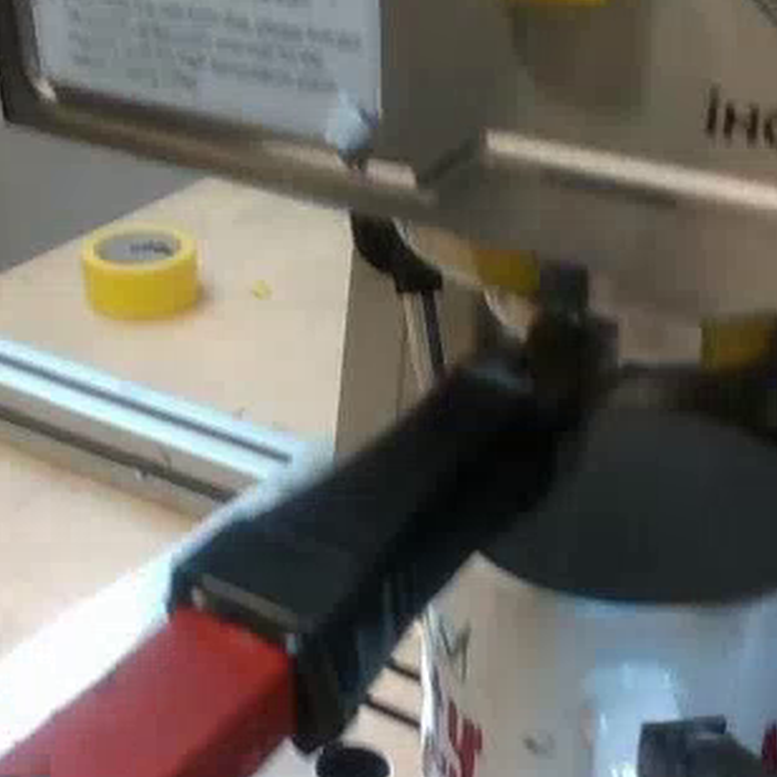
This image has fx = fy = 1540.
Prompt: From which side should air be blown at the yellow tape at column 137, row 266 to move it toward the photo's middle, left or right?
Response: Left.

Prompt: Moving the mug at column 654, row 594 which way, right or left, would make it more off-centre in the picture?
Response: Right.

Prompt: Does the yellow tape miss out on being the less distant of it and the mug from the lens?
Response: Yes.

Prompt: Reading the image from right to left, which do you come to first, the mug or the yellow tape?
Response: The mug.

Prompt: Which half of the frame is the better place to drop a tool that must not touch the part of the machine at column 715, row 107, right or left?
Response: Left.

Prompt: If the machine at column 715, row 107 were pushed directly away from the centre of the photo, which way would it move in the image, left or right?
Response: Right.

